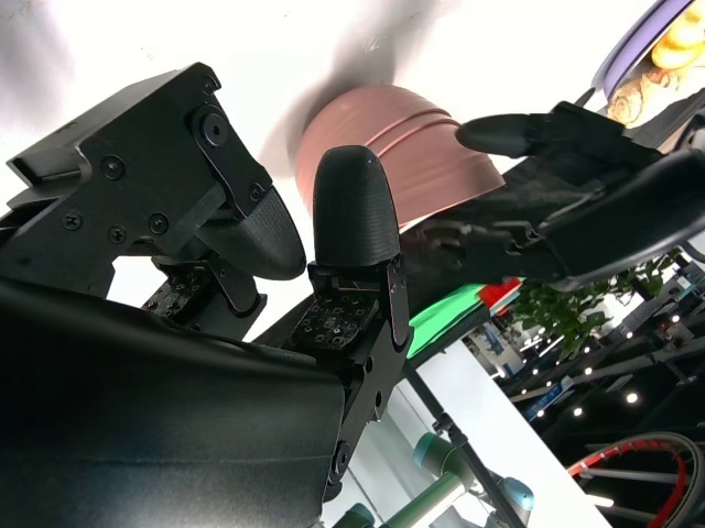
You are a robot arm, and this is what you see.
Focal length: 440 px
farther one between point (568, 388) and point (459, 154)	point (568, 388)
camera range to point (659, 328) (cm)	442
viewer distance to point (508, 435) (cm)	187
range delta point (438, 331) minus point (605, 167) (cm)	99
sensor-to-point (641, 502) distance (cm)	402
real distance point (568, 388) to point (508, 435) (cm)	362
